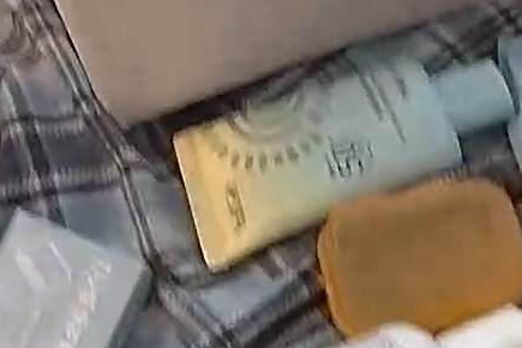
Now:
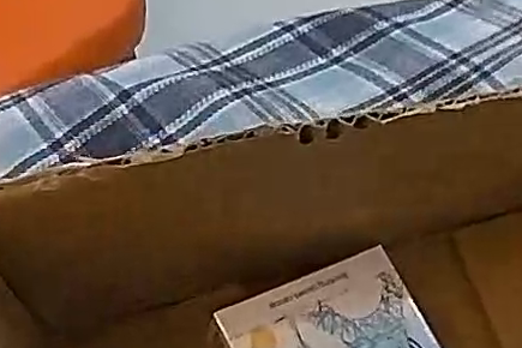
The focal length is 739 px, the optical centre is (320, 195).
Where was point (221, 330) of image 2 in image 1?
out of view
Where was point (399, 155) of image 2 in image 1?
out of view
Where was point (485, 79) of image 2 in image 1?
out of view
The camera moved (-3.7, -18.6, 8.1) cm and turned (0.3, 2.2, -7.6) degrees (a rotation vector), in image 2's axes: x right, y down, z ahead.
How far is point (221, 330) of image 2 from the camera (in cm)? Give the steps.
Same point in image 1: out of view, so can't triangulate
Depth ≈ 19.1 cm
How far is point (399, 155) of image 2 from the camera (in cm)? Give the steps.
Same point in image 1: out of view, so can't triangulate
Depth ≈ 17.5 cm
